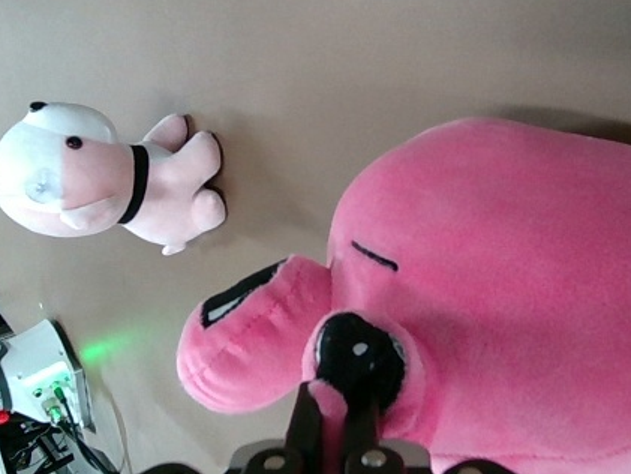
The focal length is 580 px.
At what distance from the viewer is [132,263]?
81.5cm

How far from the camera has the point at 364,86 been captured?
1.241 feet

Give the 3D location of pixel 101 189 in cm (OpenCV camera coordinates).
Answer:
(-16.9, -3.8, 48.0)

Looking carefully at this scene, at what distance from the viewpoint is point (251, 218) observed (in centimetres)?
54.1

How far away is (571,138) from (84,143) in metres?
0.38

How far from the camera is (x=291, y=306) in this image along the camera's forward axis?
186mm

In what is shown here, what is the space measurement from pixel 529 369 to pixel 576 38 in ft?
0.57

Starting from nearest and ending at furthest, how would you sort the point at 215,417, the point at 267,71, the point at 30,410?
the point at 267,71
the point at 215,417
the point at 30,410

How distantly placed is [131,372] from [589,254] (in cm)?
90.4

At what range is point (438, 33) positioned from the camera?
321mm

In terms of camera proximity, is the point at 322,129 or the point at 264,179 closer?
the point at 322,129

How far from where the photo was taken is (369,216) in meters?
0.20

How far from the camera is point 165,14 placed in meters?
0.55

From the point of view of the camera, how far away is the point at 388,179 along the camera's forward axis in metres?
0.21

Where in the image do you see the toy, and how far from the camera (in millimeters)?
(553, 305), 169 millimeters

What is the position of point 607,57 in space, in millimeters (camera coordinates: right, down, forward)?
(136, -83, 252)

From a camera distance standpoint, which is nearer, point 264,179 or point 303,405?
point 303,405

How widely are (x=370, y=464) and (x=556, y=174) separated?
4.97 inches
